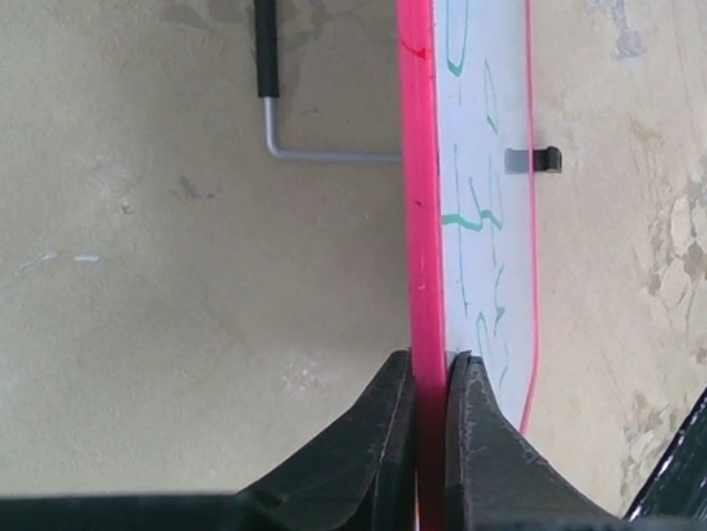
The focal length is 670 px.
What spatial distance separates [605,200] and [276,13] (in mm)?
241

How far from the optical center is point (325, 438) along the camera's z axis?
0.316 ft

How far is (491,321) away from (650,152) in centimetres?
32.6

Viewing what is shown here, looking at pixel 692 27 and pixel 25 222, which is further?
pixel 692 27

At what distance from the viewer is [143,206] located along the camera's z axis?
0.322m

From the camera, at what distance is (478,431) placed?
9.6cm

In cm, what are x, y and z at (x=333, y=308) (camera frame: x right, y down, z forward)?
(-0.9, 2.3, 36.0)

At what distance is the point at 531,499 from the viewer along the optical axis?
0.237 ft

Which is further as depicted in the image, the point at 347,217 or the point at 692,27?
the point at 692,27

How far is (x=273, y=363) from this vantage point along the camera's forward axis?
1.149ft

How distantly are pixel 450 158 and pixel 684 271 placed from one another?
40.9 cm

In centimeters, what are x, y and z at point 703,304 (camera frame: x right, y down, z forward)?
(26.9, 3.0, 47.6)

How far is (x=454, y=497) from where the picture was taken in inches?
2.89

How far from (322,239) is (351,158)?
0.148 feet

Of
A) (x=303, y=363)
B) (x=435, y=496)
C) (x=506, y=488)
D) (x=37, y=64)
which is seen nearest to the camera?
(x=506, y=488)

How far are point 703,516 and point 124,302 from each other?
1.467 ft

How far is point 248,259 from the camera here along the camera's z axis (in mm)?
342

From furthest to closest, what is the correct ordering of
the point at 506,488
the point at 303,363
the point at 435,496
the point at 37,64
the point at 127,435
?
the point at 303,363, the point at 127,435, the point at 37,64, the point at 435,496, the point at 506,488

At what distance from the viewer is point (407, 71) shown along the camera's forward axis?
0.387 ft

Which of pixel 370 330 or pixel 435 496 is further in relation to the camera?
pixel 370 330

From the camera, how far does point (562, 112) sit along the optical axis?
1.346 feet

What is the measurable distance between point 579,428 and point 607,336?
65 millimetres

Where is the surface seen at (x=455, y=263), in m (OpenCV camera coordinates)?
(0.021, 0.000, 0.132)
